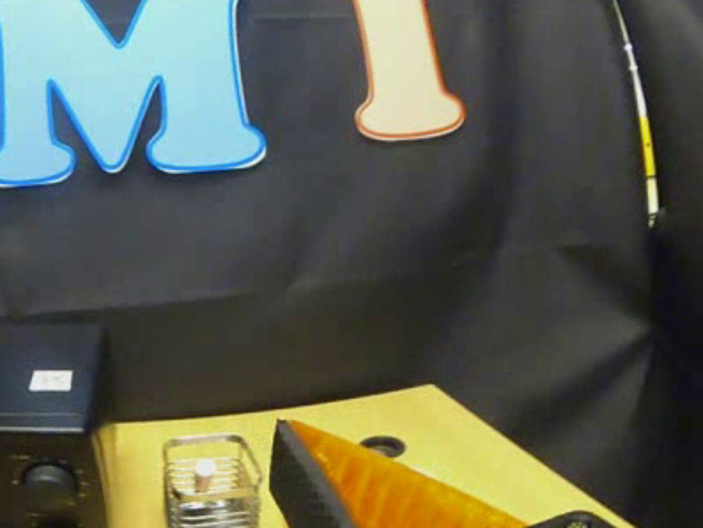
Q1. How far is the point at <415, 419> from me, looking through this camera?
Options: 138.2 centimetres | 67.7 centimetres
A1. 67.7 centimetres

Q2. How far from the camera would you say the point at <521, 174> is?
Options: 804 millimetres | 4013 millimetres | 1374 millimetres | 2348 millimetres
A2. 804 millimetres

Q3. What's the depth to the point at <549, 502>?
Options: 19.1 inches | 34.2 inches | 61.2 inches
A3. 19.1 inches

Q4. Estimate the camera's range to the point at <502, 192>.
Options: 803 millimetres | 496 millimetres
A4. 803 millimetres

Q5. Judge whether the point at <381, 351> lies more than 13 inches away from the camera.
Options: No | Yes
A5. Yes

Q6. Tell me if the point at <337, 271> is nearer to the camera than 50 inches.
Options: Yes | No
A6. Yes

